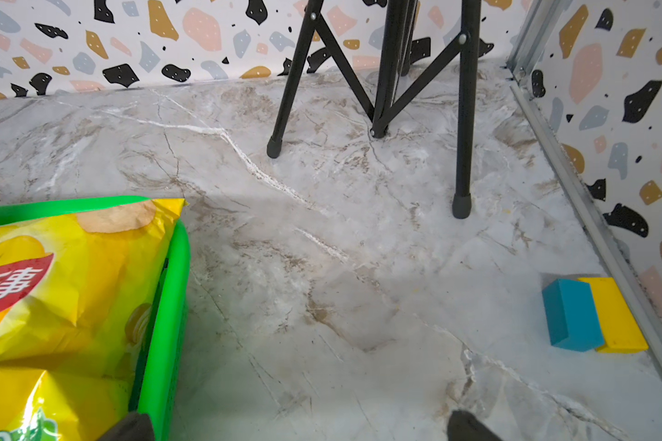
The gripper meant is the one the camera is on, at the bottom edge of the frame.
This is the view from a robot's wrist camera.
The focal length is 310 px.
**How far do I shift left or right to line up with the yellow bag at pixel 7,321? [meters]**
About 0.142 m to the left.

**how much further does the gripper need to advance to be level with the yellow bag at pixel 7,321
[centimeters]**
That'd be 5.5 cm.

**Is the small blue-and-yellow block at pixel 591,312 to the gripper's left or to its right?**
Right for the small blue-and-yellow block at pixel 591,312.

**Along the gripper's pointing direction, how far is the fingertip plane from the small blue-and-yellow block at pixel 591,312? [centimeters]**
Estimated 14.2 cm.

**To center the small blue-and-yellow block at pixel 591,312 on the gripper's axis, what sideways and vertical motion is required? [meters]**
You'd move 0.235 m to the right and 0.066 m down.

